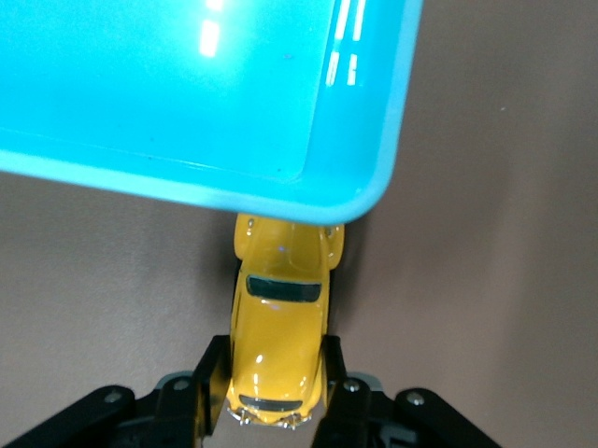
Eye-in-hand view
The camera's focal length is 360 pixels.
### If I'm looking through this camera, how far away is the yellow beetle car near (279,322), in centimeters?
14.2

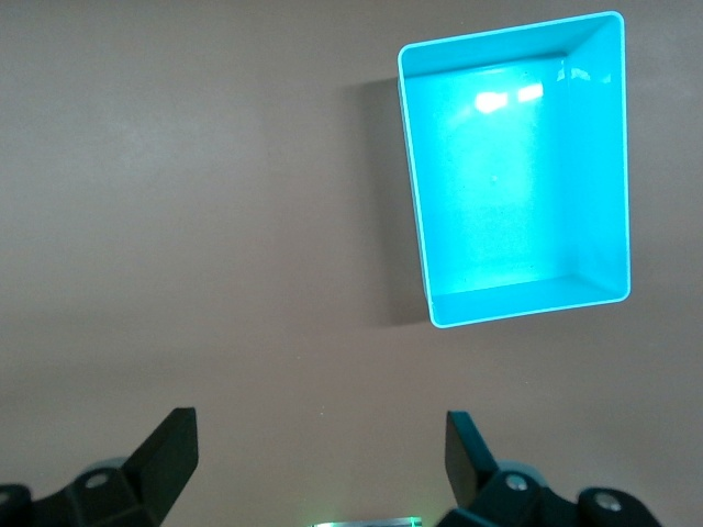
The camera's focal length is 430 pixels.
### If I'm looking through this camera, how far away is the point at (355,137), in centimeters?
56.3

